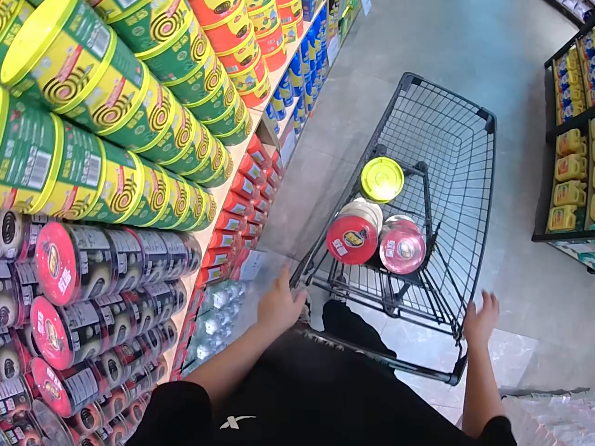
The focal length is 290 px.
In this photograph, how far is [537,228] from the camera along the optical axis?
1.272m

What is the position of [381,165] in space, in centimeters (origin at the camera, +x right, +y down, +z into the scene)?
(26.7, -18.4, 86.8)

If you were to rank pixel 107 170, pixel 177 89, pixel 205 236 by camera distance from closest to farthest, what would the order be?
pixel 107 170
pixel 177 89
pixel 205 236

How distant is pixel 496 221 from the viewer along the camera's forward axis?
4.677 feet

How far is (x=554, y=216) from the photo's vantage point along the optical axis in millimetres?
1125

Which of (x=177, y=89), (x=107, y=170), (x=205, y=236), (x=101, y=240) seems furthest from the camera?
(x=205, y=236)

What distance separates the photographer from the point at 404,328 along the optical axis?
137.5cm

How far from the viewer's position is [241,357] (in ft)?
1.450

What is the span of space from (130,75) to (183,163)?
11.02 inches

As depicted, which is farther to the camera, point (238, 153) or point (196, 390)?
point (238, 153)

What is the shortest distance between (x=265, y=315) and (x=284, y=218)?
3.357 feet

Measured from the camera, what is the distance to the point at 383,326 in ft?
4.565

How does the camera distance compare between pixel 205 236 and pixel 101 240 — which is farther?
pixel 205 236

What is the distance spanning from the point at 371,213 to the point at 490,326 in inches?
18.57

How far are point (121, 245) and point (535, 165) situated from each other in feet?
6.853

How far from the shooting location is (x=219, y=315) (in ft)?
3.519

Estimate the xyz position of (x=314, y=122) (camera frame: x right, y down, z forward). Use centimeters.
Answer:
(9.1, -55.7, 150.8)

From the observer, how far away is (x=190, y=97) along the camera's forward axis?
1.714 ft

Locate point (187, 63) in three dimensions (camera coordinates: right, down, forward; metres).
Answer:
(-0.198, -0.280, 0.420)

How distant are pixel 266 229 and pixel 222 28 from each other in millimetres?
1131

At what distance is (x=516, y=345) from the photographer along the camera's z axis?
1233mm

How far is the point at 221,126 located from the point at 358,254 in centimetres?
50.5
